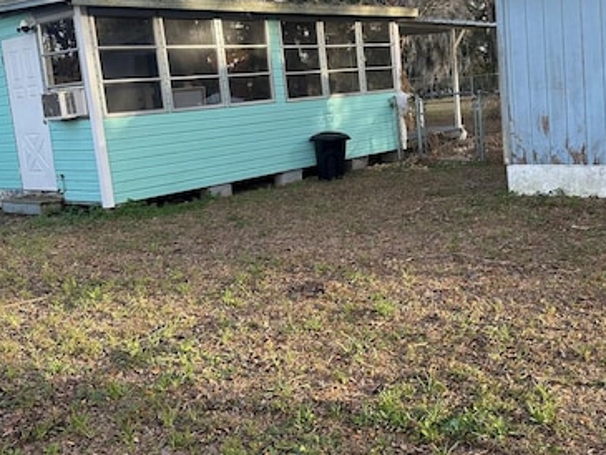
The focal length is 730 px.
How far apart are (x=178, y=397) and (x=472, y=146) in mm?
10855

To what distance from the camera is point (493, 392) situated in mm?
3174

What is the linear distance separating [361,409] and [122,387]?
3.93 ft

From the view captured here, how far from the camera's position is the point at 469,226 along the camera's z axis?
6.59 m

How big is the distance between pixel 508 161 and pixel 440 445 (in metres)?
5.56

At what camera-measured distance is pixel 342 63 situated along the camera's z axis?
11.6m

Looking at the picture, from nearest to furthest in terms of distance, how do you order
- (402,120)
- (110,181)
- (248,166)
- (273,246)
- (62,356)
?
(62,356) → (273,246) → (110,181) → (248,166) → (402,120)

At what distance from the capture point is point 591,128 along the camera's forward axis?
7111 millimetres

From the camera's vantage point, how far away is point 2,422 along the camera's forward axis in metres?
3.40

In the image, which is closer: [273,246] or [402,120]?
[273,246]

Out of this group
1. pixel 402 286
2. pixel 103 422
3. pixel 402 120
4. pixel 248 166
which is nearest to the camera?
pixel 103 422

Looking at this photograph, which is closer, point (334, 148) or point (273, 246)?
point (273, 246)

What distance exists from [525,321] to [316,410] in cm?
144

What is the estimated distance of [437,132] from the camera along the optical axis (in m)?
14.8

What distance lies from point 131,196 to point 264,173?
2.21 m

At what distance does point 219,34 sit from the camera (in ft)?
32.1

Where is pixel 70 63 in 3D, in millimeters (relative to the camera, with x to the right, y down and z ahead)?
(-2684, -1904, 8653)

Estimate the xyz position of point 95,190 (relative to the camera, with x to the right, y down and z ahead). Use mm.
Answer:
(-2402, -442, 8729)

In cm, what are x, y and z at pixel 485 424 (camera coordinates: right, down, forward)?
(73, 79, 292)

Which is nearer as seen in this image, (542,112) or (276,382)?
(276,382)

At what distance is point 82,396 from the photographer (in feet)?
11.8

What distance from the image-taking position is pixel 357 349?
3.82m

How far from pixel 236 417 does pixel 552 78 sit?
553 centimetres
